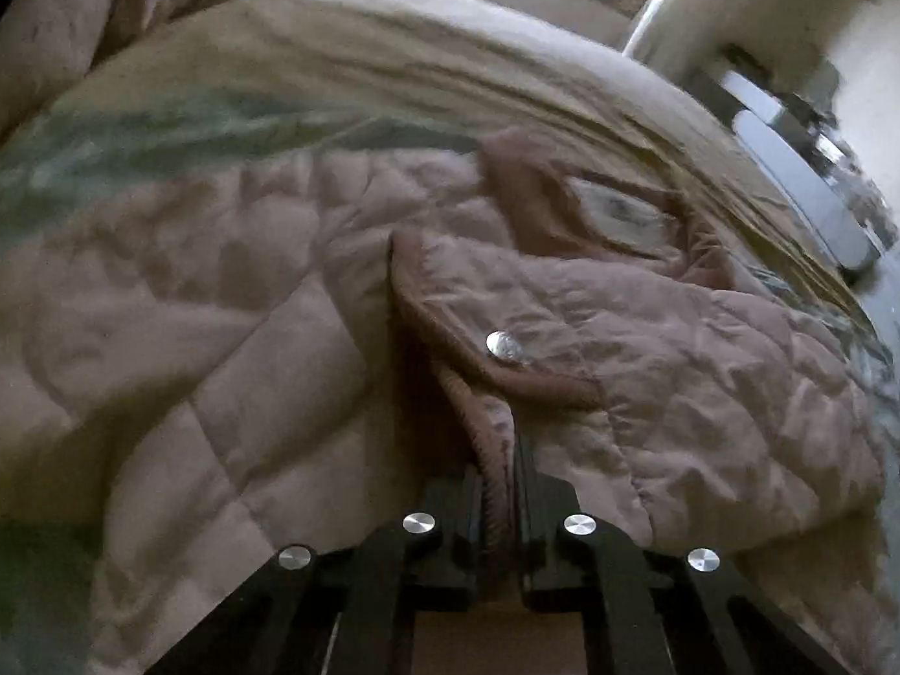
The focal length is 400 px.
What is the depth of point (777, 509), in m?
0.125
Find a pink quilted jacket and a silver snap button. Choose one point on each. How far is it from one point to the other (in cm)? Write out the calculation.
Pink quilted jacket: at (660, 353), depth ~ 15.2 cm
Silver snap button: at (506, 347), depth ~ 13.3 cm
Gap across the image ~ 6.3 cm
Depth gap = 15.2 - 13.3 = 1.9 cm
Distance = sqrt(gap across the image**2 + depth gap**2) = sqrt(6.3**2 + 1.9**2) = 6.6 cm
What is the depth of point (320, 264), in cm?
16.2
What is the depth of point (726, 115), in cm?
185.0
